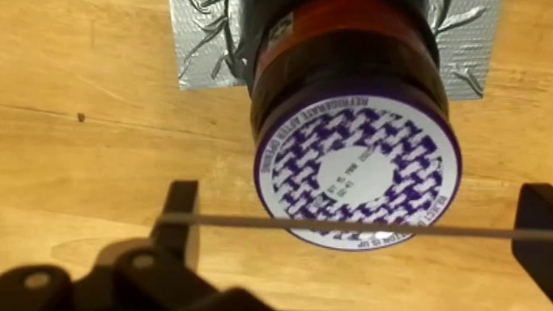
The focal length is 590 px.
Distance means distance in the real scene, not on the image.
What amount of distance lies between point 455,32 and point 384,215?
0.471 ft

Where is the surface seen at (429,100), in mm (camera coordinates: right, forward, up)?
(46, 182, 17)

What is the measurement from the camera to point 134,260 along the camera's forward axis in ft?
0.37

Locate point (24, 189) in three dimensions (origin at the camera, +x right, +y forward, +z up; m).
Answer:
(-0.162, 0.375, -0.022)

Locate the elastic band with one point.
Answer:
(359, 227)

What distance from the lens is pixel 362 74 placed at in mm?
180

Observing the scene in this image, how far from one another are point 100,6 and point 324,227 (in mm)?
181

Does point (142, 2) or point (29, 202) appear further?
point (29, 202)

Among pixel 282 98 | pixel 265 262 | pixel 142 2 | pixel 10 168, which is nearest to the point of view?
pixel 282 98

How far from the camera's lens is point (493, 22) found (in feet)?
0.98

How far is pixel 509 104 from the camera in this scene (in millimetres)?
329

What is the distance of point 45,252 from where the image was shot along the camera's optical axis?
0.41 meters

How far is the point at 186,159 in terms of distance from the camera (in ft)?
1.17

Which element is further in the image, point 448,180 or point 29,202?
point 29,202

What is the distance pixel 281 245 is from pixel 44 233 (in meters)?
0.16

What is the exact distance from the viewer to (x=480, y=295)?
1.362 ft

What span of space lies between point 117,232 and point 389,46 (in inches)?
10.23

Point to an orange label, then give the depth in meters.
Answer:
[355, 15], 0.207 meters

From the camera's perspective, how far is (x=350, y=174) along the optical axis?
0.19 meters
